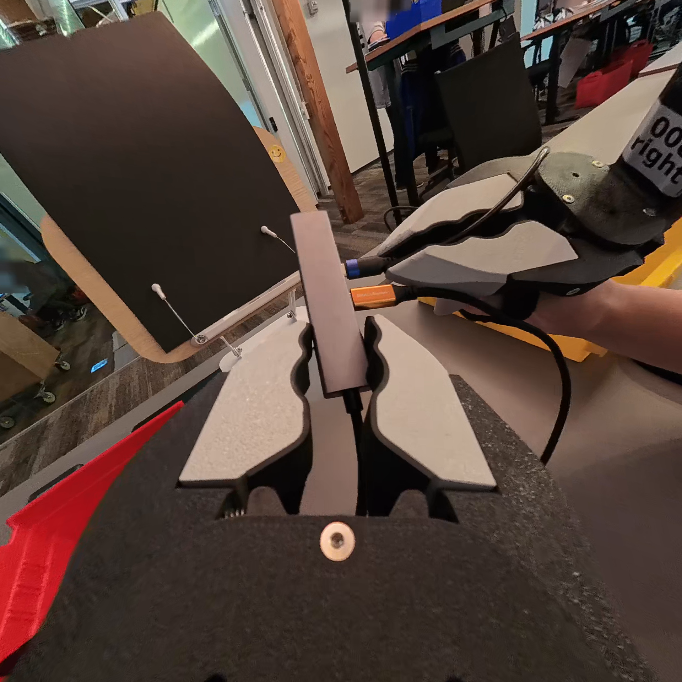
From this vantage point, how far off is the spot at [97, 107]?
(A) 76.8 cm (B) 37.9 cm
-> (B) 37.9 cm
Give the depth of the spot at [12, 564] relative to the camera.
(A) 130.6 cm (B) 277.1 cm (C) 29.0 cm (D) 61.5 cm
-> (C) 29.0 cm
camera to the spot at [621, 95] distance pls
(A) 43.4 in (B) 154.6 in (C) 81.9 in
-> (A) 43.4 in
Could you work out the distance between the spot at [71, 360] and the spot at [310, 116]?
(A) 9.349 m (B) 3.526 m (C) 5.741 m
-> (B) 3.526 m
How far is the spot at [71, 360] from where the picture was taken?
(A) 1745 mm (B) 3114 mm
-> (B) 3114 mm
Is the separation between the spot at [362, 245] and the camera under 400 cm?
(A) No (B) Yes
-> (B) Yes
